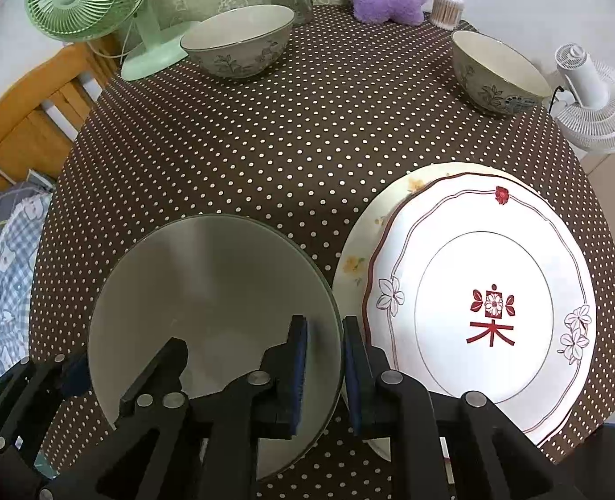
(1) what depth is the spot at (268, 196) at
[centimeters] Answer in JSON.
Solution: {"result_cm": 20.4}
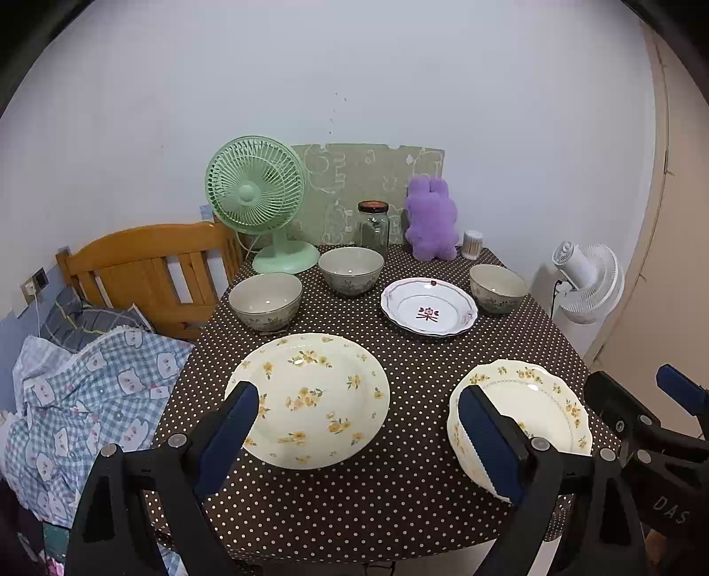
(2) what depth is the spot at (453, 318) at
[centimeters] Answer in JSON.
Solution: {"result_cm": 45.3}
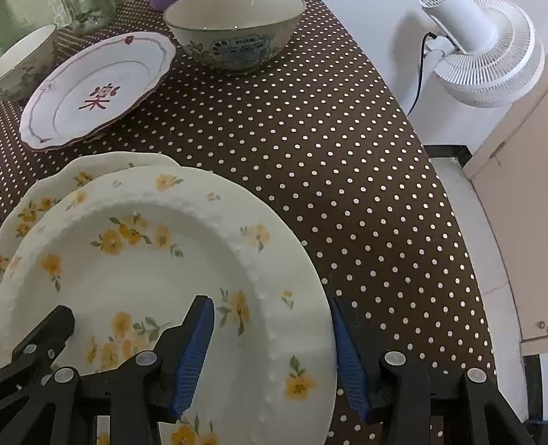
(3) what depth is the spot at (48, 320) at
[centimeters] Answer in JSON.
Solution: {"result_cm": 10.7}
